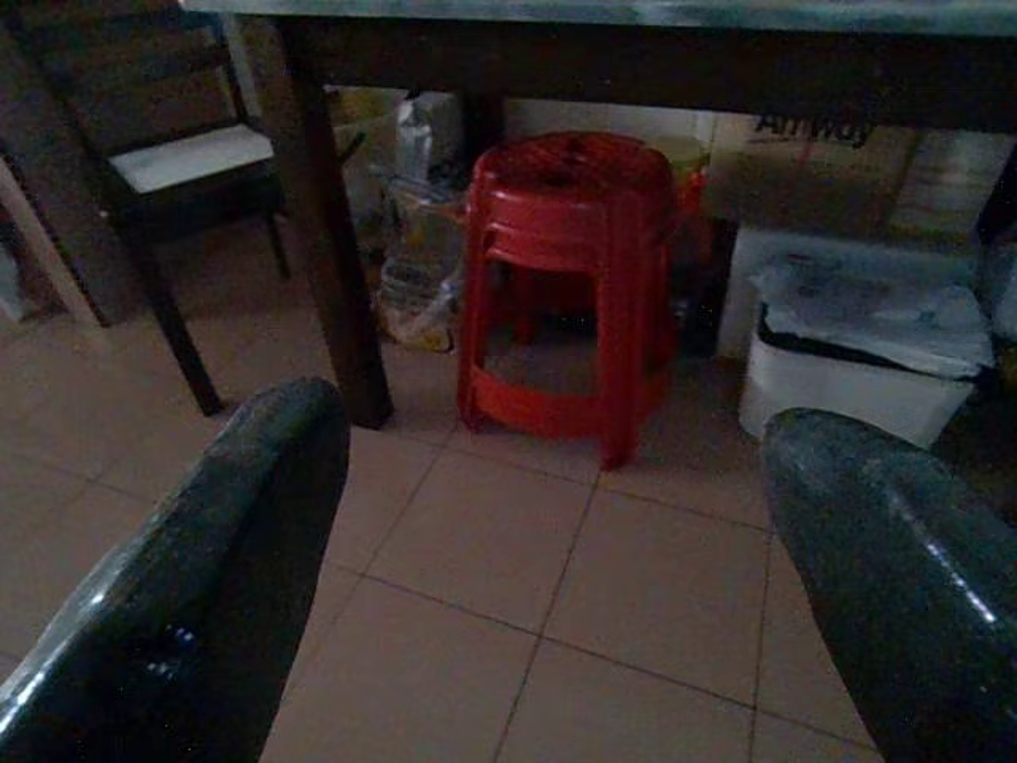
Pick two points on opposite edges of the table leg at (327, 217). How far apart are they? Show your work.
Physical size ~ 7.9 cm
Endpoints: (293, 226), (348, 213)
Apparent size = sqrt((348 - 293)**2 + (226 - 213)**2) = 57 px
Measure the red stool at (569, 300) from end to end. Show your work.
Physical size ~ 47.3 cm
Endpoints: (561, 436), (579, 133)
Apparent size = sqrt((579 - 561)**2 + (436 - 133)**2) = 304 px
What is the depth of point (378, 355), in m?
1.134
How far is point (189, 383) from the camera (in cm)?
119.4
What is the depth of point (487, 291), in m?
1.008
